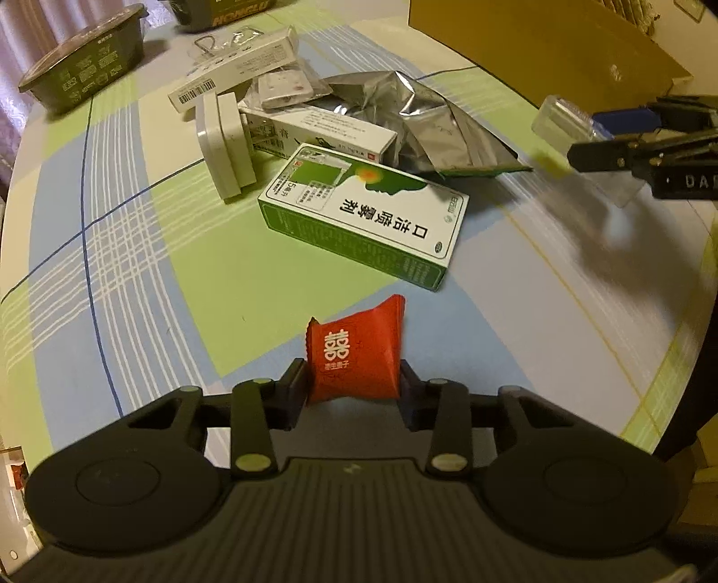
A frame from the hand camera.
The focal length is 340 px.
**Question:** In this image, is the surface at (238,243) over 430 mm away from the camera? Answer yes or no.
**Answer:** no

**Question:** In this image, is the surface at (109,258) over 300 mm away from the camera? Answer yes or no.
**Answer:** no

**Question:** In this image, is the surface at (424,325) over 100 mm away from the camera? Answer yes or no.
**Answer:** yes

